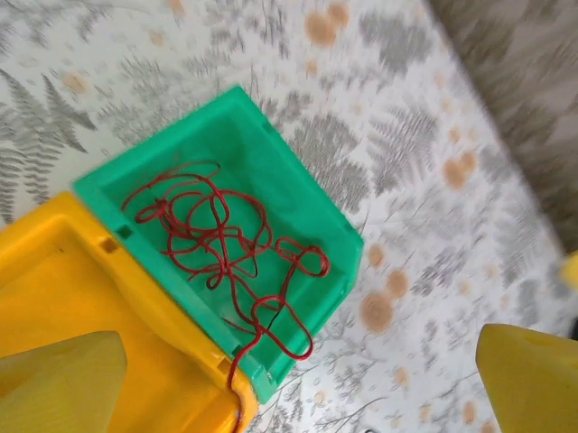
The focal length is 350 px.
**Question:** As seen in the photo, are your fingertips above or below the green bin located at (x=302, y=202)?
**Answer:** The fingertips appear below the green bin located at (x=302, y=202) in the photo.

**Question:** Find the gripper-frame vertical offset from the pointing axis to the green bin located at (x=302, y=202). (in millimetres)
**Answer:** Go 27 mm down.

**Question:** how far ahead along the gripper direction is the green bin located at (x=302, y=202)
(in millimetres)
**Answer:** The green bin located at (x=302, y=202): 159 mm.

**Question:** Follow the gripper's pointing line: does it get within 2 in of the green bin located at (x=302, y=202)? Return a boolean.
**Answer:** True

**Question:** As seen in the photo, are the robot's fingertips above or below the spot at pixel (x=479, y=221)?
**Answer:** In the photo, the robot's fingertips are below the spot at pixel (x=479, y=221).

